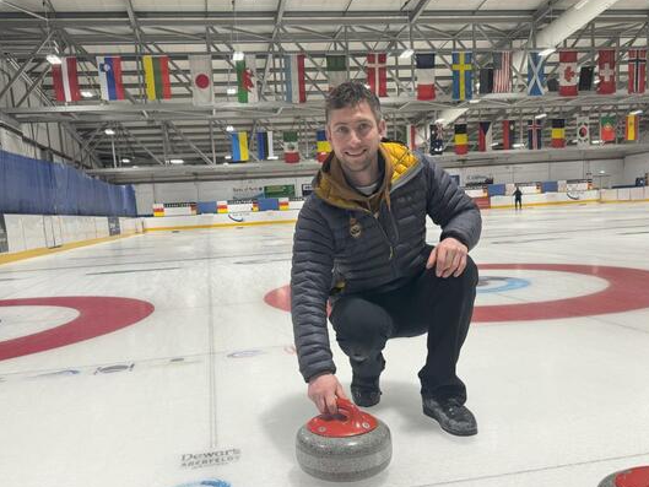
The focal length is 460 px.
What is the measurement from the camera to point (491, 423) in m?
1.37

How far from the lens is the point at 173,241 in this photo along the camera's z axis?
41.9ft

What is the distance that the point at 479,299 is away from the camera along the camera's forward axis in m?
3.05

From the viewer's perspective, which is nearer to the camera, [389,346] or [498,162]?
[389,346]

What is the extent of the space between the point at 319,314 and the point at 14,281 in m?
5.48

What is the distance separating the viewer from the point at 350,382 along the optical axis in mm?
1808

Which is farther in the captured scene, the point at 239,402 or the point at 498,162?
the point at 498,162

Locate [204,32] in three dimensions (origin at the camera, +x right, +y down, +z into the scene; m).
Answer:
(-3.78, -6.62, 14.21)

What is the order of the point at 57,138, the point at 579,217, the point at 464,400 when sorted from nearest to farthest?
the point at 464,400, the point at 579,217, the point at 57,138

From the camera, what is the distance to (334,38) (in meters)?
14.5

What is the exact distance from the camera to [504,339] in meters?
2.18

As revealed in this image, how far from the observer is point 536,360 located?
6.17 ft

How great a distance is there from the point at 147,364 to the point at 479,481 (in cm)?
152

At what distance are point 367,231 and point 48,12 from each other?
14717 mm

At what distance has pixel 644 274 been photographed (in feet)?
11.9

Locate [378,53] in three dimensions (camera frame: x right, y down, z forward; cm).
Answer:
(151, -535, 1285)

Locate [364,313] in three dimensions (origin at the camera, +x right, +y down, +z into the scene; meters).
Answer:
(0.12, 0.21, 1.37)

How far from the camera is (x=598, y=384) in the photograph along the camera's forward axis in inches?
63.6

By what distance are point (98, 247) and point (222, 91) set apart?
9.92m

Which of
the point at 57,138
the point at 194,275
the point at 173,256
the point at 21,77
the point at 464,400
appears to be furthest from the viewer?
the point at 57,138

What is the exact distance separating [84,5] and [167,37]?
2.39m

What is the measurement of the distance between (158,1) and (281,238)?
298 inches

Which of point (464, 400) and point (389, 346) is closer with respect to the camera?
point (464, 400)
